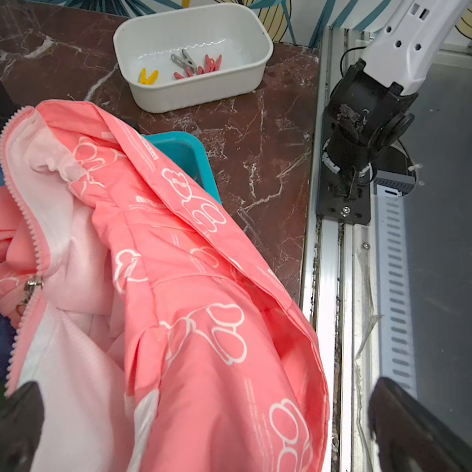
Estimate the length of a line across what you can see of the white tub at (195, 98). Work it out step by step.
Actual size ~ 17.4 cm
Opposite edges: (185, 7), (206, 102)
Size in the image = sqrt((206 - 185)**2 + (102 - 7)**2) = 97 px
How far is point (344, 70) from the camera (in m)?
0.602
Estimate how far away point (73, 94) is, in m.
0.565
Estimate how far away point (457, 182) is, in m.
0.484
